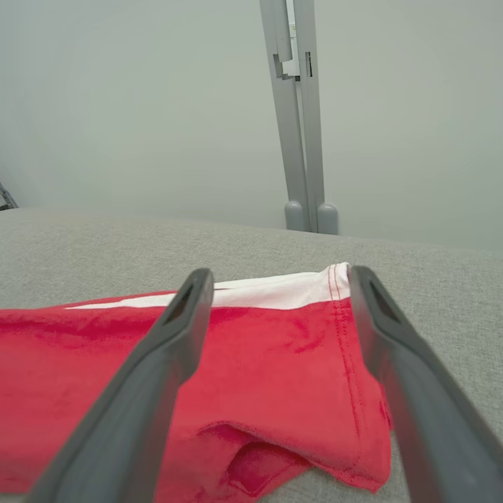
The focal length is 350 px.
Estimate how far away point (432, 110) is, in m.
0.507
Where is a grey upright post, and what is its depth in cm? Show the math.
Location: (288, 121)
Opposite edges: (275, 119), (320, 114)
Apparent size = √((320 - 275)² + (119 - 114)²) = 45 px
True size ≈ 8.0 cm
Distance = focal length · true size / apparent size = 350 · 8.0 / 45 = 62.2 cm
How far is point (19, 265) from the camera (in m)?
0.405
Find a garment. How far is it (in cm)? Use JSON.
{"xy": [55, 382], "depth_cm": 21.8}
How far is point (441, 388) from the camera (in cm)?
6.6
